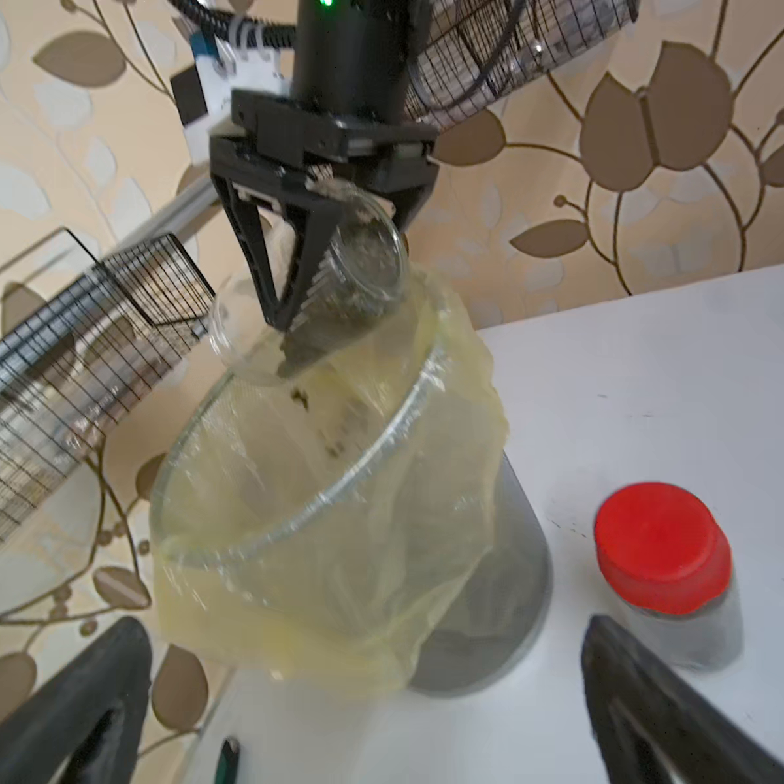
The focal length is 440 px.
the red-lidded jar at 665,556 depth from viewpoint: 25.2cm
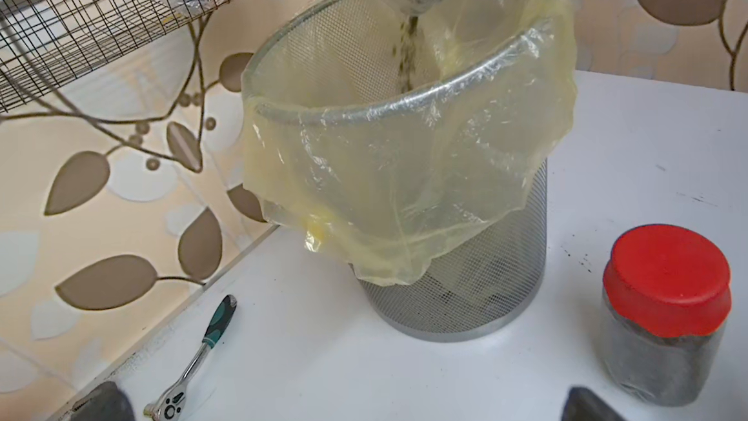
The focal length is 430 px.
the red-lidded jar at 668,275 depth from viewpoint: 27.9cm
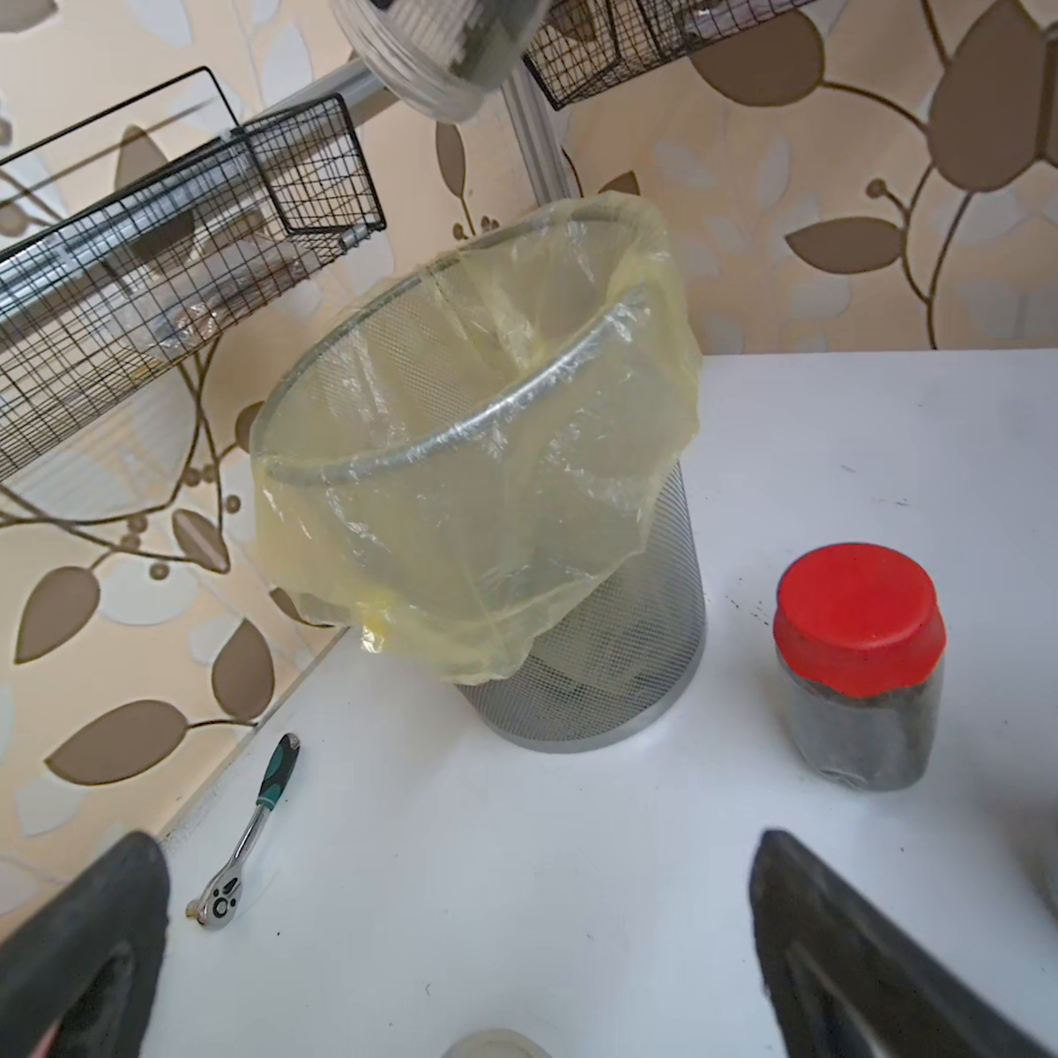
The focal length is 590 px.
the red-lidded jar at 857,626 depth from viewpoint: 27.1cm
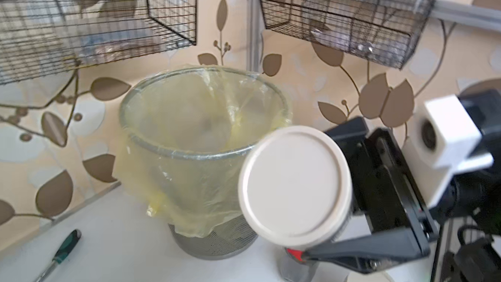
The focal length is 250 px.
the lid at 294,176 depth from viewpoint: 17.4cm
